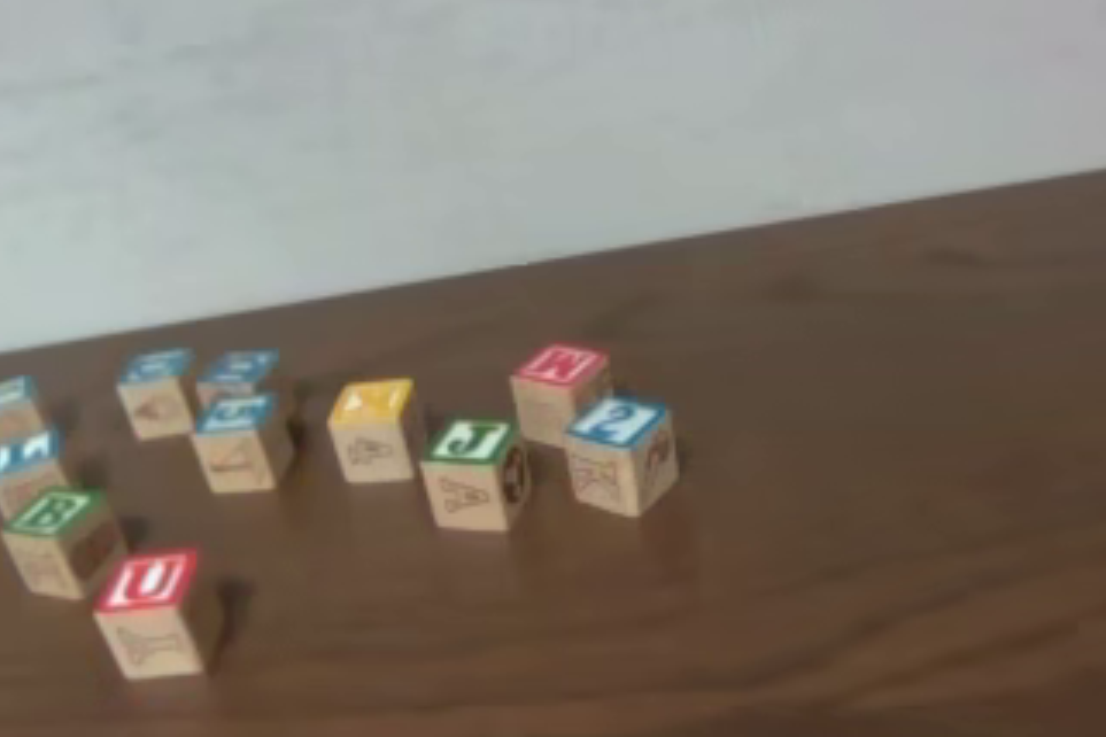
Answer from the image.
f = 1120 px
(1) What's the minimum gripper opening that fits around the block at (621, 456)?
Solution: 1.5 inches
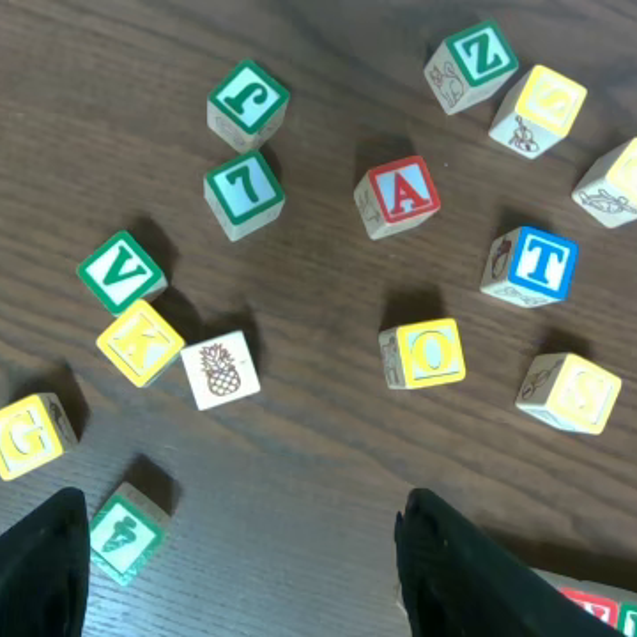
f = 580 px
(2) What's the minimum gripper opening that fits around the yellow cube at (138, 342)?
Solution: 1.2 inches
